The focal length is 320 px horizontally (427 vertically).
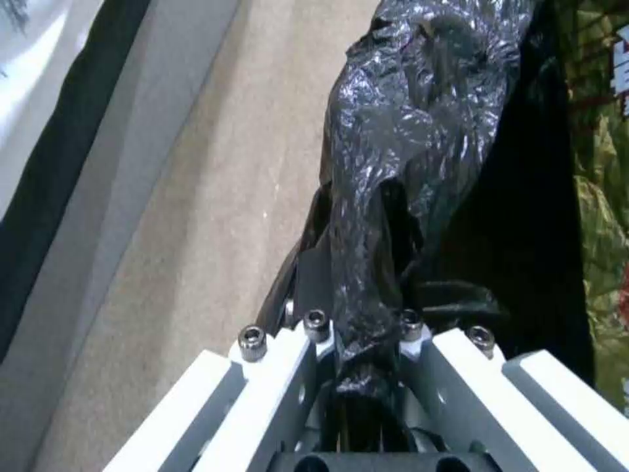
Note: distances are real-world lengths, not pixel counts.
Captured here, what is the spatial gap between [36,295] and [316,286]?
0.491 meters

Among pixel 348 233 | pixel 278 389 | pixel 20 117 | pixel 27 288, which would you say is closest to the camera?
pixel 278 389

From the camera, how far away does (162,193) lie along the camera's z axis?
1.960 ft

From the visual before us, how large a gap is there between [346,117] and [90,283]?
21.40 inches

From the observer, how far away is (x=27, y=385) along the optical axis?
43.5cm

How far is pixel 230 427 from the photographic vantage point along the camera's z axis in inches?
2.66

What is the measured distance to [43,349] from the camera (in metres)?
0.448

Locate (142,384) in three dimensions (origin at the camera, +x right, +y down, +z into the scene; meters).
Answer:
(-0.264, 0.167, 0.485)

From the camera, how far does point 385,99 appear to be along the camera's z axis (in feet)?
0.374

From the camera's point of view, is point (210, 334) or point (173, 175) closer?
point (210, 334)

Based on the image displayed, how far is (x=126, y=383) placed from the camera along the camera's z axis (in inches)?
19.17

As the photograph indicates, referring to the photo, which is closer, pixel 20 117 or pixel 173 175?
pixel 20 117

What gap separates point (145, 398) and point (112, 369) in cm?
7.1

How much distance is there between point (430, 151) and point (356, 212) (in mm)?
30

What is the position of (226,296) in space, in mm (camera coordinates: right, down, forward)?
(-144, 70, 516)

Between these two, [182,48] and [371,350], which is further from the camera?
[182,48]

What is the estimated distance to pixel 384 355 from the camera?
0.308ft

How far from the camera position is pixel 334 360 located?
0.096 meters

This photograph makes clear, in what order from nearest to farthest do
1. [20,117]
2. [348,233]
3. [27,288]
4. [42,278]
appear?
[348,233]
[20,117]
[27,288]
[42,278]

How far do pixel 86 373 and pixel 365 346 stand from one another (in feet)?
1.856

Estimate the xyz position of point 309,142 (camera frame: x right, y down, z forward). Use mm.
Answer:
(-12, -132, 587)

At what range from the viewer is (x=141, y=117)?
1.775 ft

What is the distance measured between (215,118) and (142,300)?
296 millimetres
